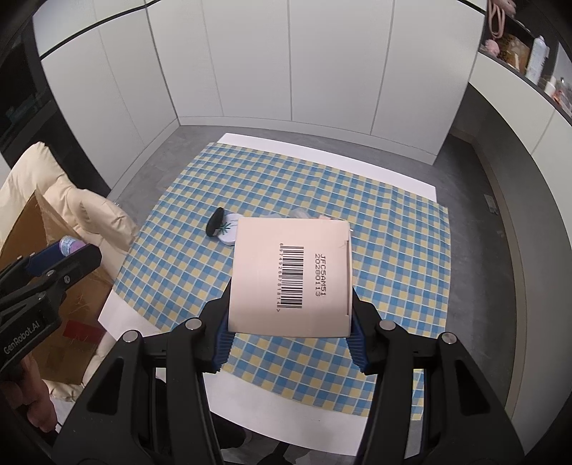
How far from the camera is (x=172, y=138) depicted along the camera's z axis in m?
1.445

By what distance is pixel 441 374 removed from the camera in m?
0.048

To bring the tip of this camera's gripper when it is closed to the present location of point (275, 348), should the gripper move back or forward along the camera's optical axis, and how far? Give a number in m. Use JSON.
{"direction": "forward", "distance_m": 0.143}

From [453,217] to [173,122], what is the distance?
205.5cm

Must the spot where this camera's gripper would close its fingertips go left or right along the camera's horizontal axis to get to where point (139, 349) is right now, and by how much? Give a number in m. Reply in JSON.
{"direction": "left", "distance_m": 0.055}

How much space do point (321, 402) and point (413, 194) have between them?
435 mm

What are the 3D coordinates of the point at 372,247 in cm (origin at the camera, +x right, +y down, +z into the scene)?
(15.2, 2.4, 35.5)

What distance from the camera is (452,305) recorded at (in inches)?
29.77

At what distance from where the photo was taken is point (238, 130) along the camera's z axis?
4.630 feet

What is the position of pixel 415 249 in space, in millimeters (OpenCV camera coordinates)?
(242, 29, 349)

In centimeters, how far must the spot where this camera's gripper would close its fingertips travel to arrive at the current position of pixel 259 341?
18.9

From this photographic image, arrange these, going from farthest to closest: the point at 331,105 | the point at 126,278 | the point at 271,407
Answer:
the point at 331,105, the point at 126,278, the point at 271,407

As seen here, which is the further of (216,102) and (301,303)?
(216,102)

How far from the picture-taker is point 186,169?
48.0cm

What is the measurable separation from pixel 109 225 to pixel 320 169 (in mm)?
476

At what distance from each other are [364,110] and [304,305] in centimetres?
126.4

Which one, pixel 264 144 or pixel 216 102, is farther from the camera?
pixel 216 102

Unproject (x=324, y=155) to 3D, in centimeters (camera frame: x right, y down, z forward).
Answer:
(9.4, -18.0, 47.7)

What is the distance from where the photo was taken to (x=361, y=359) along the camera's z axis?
0.233ft

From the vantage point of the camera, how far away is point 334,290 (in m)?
0.092

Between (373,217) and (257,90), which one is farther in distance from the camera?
(257,90)

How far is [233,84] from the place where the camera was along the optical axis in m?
1.130

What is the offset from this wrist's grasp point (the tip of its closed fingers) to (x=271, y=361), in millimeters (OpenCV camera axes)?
(-18, 138, 133)

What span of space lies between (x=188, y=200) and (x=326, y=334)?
1.365ft

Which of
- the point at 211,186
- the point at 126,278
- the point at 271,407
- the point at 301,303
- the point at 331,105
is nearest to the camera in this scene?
the point at 301,303

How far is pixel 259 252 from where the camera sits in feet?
0.323

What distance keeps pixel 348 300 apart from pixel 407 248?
324mm
